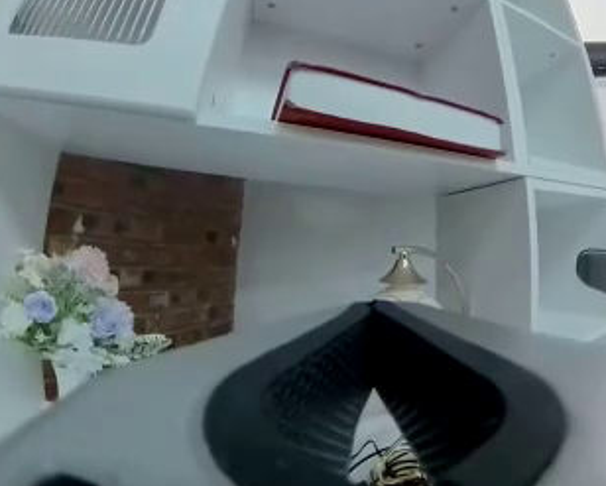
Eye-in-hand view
1. please estimate depth for the spot at pixel (168, 305)
Use a full sentence.
The image puts the spot at pixel (168, 305) at a depth of 82.5 cm.
2. Please compute the straight-line distance between the spot at pixel (534, 73) and the spot at pixel (408, 12). Use a full sentence.
The spot at pixel (408, 12) lies at a distance from the spot at pixel (534, 73) of about 38.2 cm.
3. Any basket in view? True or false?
False
4. Where in the image do you see the red book, and how far from the camera (in centimeters)?
(386, 109), 26.0 cm
